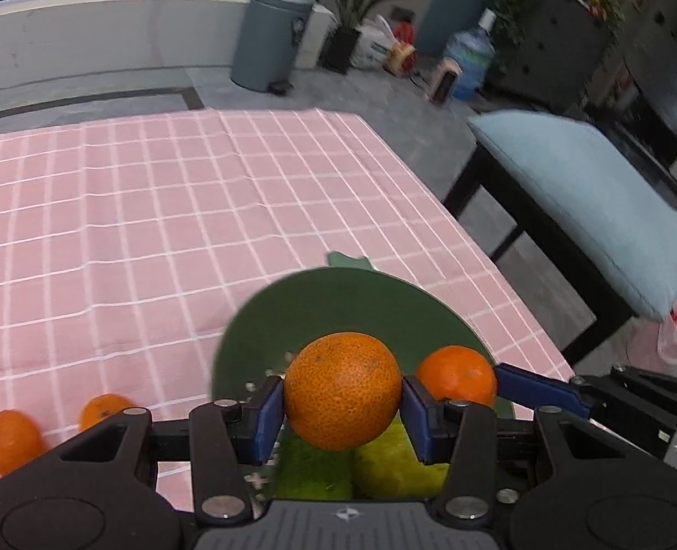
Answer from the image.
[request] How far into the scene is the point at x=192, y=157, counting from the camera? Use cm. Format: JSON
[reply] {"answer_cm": 44.2}
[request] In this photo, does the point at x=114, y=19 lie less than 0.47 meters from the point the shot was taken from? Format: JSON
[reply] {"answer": false}
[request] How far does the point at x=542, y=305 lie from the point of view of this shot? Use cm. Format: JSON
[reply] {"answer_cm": 115.7}
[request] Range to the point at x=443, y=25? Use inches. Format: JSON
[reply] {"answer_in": 85.3}
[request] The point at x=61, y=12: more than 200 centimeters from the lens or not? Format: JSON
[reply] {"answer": false}
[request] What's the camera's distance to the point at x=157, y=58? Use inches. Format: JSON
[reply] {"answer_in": 53.3}
